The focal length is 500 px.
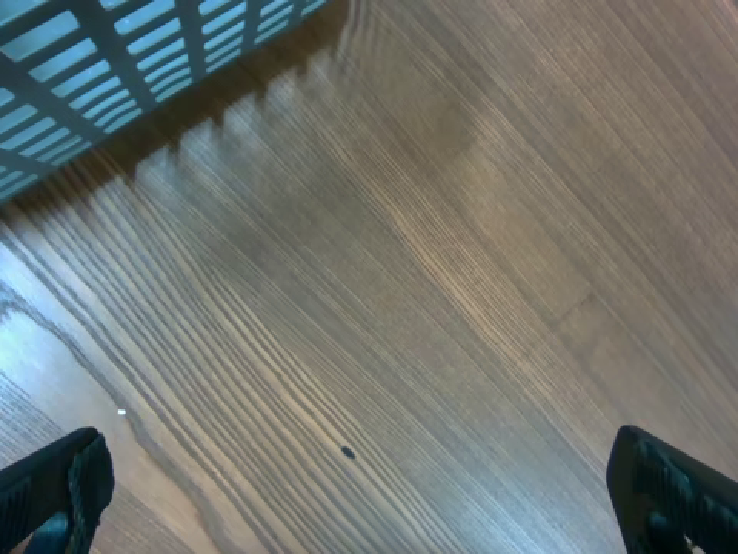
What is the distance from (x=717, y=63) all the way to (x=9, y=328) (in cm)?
61.9

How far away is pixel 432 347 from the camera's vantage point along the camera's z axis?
0.399 metres

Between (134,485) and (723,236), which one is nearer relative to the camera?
(134,485)

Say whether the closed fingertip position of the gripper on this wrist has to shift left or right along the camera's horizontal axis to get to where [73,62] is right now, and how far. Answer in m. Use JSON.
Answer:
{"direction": "left", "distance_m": 0.115}

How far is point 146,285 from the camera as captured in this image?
1.158ft

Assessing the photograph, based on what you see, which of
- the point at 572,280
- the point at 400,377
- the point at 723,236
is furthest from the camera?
the point at 723,236

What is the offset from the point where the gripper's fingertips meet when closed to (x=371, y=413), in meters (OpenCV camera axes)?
(0.004, 0.072, 0.294)

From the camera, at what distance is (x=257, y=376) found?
370 millimetres

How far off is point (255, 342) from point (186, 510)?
0.434 ft

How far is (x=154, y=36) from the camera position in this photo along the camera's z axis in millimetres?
216

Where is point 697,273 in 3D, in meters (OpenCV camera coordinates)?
(0.296, -0.003, 0.452)

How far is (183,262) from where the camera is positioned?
358 mm

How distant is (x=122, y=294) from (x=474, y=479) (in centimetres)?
30.8

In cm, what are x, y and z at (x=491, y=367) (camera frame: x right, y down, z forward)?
(10.0, 7.4, 41.0)

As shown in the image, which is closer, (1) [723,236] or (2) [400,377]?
(2) [400,377]

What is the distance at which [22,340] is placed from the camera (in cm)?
33.6

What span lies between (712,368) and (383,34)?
413 millimetres

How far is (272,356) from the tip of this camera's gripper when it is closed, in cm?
28.7

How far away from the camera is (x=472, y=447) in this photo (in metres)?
0.407

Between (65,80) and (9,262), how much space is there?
0.627ft

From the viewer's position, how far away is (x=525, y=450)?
41.7 cm

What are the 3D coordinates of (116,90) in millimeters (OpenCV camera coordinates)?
(-126, -93, 246)

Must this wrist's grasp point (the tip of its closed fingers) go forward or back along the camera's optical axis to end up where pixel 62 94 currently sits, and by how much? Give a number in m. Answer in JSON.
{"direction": "forward", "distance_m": 0.118}

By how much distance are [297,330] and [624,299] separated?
0.284m

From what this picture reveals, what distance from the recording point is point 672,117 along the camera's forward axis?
1.463 ft

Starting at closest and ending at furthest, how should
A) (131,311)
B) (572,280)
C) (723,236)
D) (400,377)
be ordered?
(131,311) → (400,377) → (572,280) → (723,236)

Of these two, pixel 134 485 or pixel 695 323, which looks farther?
pixel 695 323
